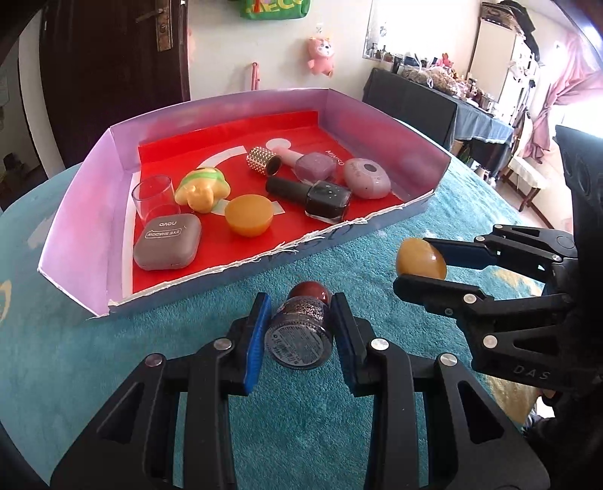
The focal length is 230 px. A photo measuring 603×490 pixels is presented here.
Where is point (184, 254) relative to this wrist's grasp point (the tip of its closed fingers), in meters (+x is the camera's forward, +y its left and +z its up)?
(0.006, 0.073, 0.026)

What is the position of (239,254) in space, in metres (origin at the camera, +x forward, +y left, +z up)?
(0.161, 0.043, -0.010)

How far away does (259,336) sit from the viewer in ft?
0.284

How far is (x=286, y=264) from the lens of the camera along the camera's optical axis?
161mm

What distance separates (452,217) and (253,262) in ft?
0.716

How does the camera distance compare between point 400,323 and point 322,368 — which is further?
point 400,323

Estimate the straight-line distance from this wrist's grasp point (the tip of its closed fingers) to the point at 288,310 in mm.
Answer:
29

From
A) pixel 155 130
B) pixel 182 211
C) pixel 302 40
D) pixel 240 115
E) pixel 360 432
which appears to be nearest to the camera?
pixel 360 432

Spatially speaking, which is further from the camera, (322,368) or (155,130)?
(155,130)

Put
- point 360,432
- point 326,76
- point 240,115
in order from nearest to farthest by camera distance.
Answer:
point 360,432, point 240,115, point 326,76

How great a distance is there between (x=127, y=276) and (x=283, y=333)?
0.130 metres

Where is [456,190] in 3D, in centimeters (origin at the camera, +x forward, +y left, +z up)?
(25.6, -21.3, 6.7)

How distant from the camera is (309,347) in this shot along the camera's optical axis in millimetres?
95

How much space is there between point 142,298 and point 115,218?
13.8 cm

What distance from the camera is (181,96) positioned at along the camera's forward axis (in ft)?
2.164

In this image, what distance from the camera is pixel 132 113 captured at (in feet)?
2.118

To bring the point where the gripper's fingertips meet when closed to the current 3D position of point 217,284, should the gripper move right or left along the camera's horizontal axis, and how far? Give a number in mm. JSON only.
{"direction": "left", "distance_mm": 49}

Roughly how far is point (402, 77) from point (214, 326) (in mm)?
1501

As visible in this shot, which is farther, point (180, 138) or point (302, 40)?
point (302, 40)

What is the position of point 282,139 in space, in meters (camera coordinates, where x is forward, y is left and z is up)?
(0.282, 0.022, 0.132)

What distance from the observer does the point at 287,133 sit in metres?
0.292

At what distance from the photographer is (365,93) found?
1.258m

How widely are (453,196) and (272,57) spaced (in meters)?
1.152

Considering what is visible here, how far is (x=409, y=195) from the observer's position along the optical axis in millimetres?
230

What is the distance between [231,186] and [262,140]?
10.2 centimetres

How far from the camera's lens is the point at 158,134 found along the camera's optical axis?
0.223 meters

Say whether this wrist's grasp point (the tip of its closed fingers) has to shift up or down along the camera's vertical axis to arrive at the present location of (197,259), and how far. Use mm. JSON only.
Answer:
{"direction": "up", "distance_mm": 22}
